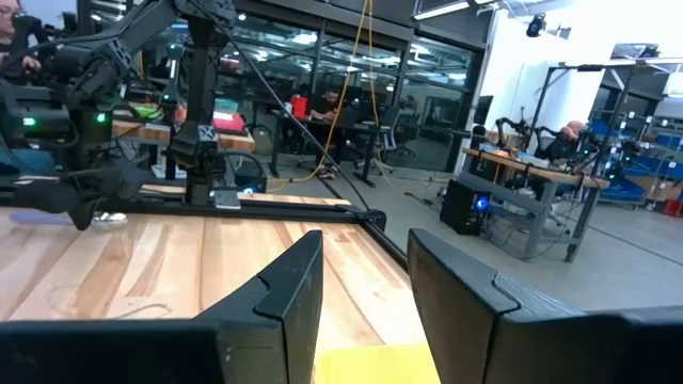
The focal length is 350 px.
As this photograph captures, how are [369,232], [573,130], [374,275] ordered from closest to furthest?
[374,275], [369,232], [573,130]

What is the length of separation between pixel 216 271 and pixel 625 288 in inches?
146.66

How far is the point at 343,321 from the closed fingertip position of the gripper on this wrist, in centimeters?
38.6

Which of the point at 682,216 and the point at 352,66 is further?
the point at 682,216

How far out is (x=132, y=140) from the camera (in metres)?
1.506

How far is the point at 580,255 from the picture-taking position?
3610mm

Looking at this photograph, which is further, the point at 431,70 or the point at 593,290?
the point at 431,70

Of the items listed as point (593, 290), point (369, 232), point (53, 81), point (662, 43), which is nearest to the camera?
point (53, 81)

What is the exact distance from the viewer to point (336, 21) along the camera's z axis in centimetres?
454.2

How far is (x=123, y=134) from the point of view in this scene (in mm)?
1485

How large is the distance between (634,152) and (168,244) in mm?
6203

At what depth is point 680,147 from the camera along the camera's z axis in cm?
498.1

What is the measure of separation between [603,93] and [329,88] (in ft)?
11.964

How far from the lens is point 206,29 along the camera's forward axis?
0.614 meters

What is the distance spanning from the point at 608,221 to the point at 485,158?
9.802 ft

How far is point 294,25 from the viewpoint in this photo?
4.495 m

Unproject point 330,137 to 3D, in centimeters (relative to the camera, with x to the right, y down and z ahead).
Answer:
(-12.3, -70.0, 453.1)

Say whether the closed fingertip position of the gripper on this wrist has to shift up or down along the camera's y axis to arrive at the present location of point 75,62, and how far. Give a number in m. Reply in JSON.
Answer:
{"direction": "up", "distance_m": 0.184}

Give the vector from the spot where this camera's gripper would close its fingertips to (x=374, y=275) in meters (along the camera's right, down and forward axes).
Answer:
(0.049, 0.128, 0.493)

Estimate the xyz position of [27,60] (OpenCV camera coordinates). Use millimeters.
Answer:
(-415, -173, 457)

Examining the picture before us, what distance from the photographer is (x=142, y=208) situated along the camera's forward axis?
669mm

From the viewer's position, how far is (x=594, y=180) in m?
3.007

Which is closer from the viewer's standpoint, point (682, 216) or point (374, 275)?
point (374, 275)

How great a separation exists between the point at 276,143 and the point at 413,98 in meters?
2.241

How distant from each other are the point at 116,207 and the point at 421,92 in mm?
5152

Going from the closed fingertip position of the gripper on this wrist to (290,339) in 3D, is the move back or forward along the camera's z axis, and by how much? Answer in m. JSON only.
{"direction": "back", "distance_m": 0.046}

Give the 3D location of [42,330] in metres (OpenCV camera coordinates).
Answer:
(-0.031, 0.014, 0.036)
